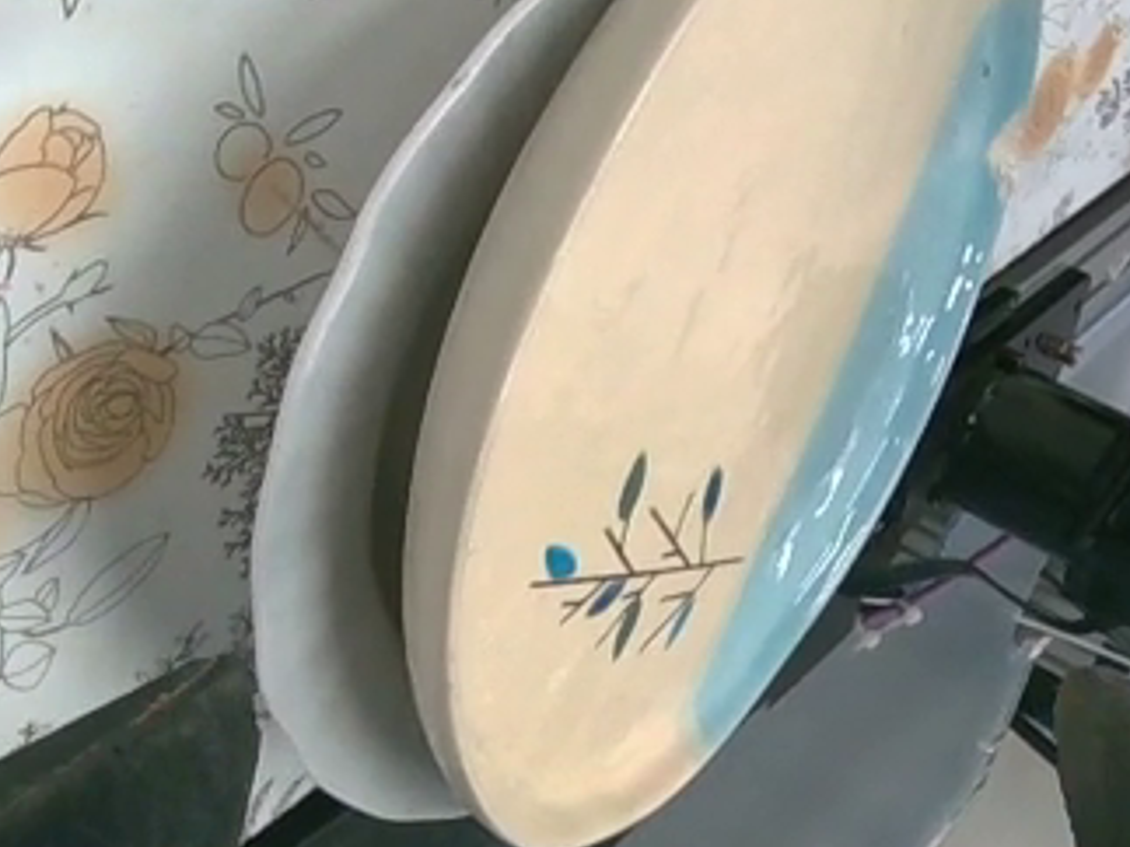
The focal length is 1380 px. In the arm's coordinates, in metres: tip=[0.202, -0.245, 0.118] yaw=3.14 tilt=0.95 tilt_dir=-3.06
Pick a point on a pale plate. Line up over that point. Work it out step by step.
Pale plate: pixel (729, 267)
Spot straight below the gripper: (59, 344)
Gap right in the picture ≈ 0.093 m
Gap up in the picture ≈ -0.020 m, ignoring height (the point only appears above the landing spot because of the viewpoint)
Picture right, in the arm's axes = (cos(yaw), sin(yaw)) = (cos(3.14), sin(3.14)) = (-1.000, 0.002)
Picture up, in the arm's axes = (-sin(yaw), cos(yaw)) = (-0.002, -1.000)
Move = gap right × picture right + gap up × picture up = 0.093 × (-1.000, 0.002) + (-0.020) × (-0.002, -1.000) = (-0.093, 0.020) m
Goal = tip + move = (0.202, -0.245) + (-0.093, 0.020) = (0.109, -0.225) m
Length of the move = √((-0.093)² + 0.020²) = 0.095 m
Lined up already (within 0.02 m)? 0.095 ≥ 0.02, so no
